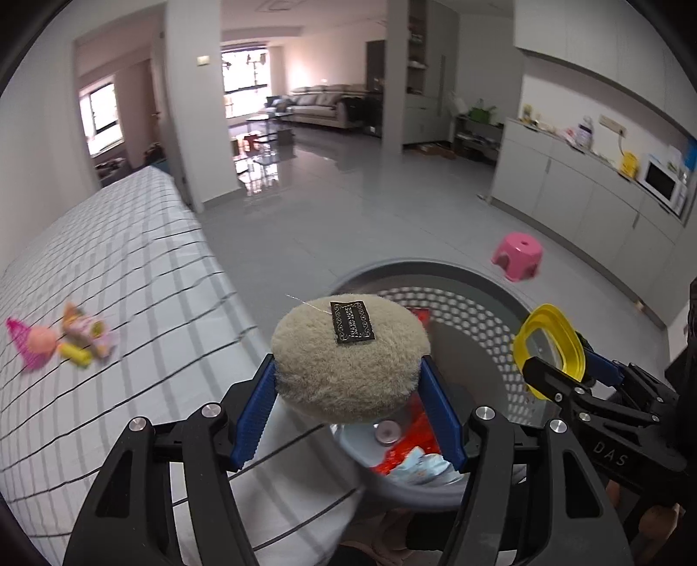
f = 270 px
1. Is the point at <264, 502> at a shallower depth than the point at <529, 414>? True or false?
true
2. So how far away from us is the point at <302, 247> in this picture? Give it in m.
Depth: 1.57 m.
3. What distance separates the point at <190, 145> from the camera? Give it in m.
I'd estimate 1.60 m.
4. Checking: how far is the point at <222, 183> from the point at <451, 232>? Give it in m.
Around 1.92 m.
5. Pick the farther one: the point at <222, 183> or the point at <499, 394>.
The point at <222, 183>, it's more distant.
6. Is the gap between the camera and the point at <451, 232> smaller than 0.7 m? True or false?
false
